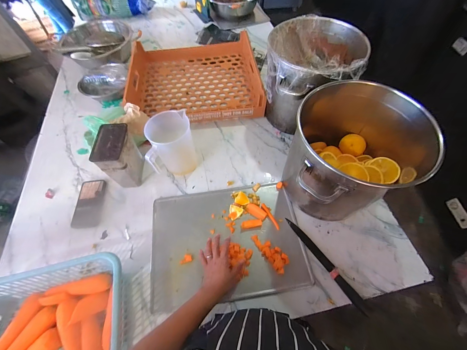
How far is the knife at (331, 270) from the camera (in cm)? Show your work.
Opposite edges: (286, 218), (368, 314)
Real size across the line of sight ≈ 35.8 cm
Size in pixels = √((368 - 286)² + (314 - 218)²) = 126 px
Focal length ≈ 210 px
Depth = focal length × real size / size in pixels = 210 × 35.8 / 126 = 59.7 cm
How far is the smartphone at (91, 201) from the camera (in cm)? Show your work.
Opposite edges: (96, 180), (84, 228)
Real size across the line of sight ≈ 16.9 cm
Size in pixels = √((96 - 84)² + (228 - 180)²) = 49 px
Depth = focal length × real size / size in pixels = 210 × 16.9 / 49 = 72.4 cm
